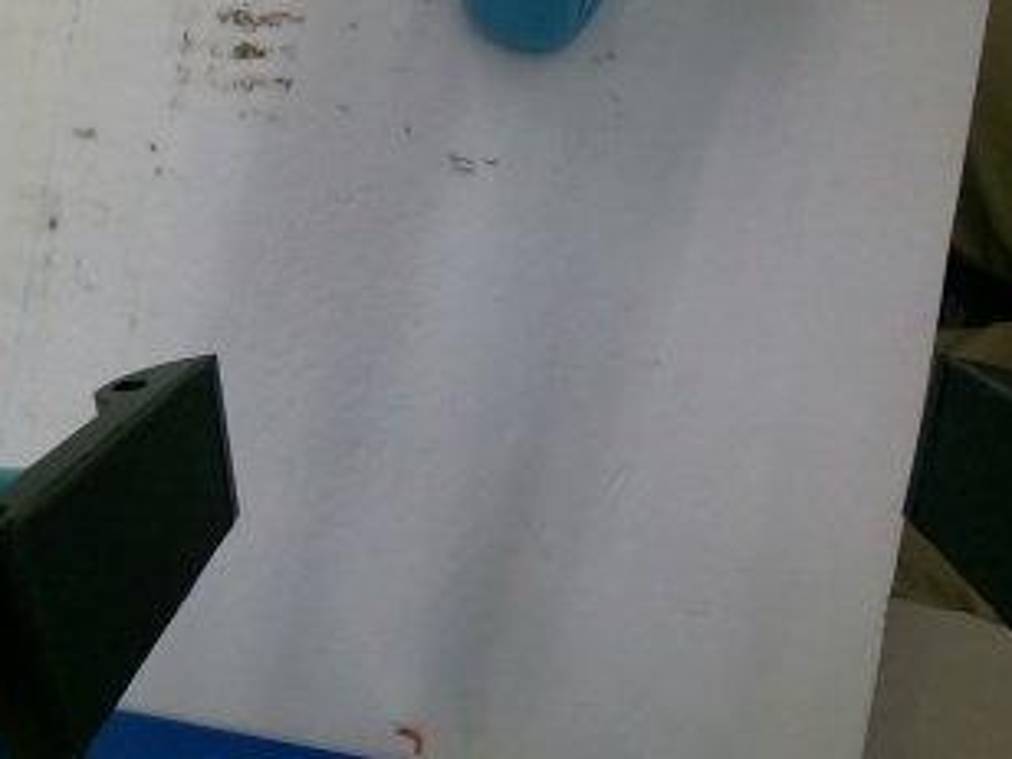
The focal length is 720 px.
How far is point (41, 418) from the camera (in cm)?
23.4
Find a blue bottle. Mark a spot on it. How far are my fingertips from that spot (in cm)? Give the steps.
Where the fingertips would meet: pixel (567, 411), depth ≈ 11.4 cm
Blue bottle: pixel (527, 8), depth ≈ 20.9 cm
Forward = object depth - fingertip depth = 20.9 - 11.4 = 9.5 cm
Right of the fingertips ≈ -0.3 cm
Down from the fingertips ≈ -11.2 cm
Straight-line distance = √(forward² + right² + down²) = √(9.5² + (-0.3)² + (-11.2)²) = 14.7 cm
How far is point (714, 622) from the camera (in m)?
0.231
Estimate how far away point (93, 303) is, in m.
0.235
